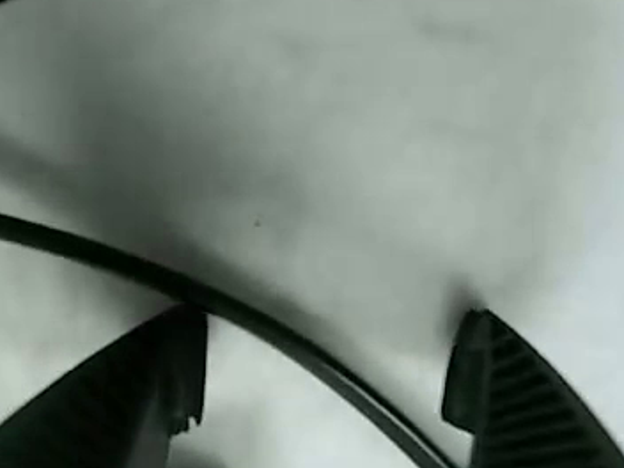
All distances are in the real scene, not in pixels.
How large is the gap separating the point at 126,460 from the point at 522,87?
0.233 feet

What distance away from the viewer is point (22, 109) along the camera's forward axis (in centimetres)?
10.1

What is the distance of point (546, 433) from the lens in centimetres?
10.0

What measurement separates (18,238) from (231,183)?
0.098 feet

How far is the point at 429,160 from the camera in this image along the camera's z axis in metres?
0.12

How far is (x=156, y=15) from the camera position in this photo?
99 millimetres

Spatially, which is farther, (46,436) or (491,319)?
(491,319)

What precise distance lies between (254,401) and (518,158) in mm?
55

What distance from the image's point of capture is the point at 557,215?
0.402ft

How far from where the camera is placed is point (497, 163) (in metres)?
0.12

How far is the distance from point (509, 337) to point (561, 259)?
16 millimetres

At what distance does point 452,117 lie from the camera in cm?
11.3

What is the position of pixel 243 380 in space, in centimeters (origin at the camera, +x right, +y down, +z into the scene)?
(-1.1, 2.3, 12.7)

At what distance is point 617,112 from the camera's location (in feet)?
0.38

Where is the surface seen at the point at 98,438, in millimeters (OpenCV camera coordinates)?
(-26, 25, 97)

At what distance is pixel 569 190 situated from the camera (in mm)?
121

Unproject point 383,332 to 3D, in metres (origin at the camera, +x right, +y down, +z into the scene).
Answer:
(0.011, 0.015, 0.126)

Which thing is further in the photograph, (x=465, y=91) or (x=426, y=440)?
(x=426, y=440)

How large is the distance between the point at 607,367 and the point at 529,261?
2.6cm

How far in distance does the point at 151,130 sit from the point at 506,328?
0.194 ft

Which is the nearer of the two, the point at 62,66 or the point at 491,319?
the point at 62,66
